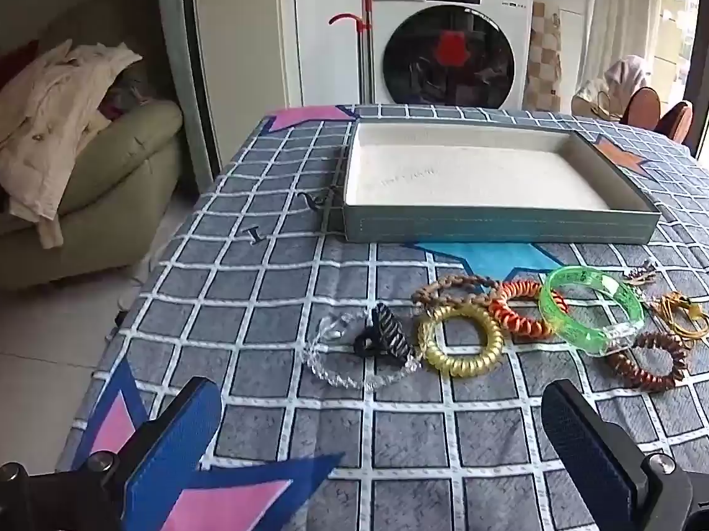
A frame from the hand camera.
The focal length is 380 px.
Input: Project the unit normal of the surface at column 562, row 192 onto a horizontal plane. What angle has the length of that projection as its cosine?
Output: 89 degrees
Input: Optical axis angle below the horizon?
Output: 40 degrees
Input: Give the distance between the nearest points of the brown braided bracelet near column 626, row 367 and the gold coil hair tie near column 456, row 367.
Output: 69 millimetres
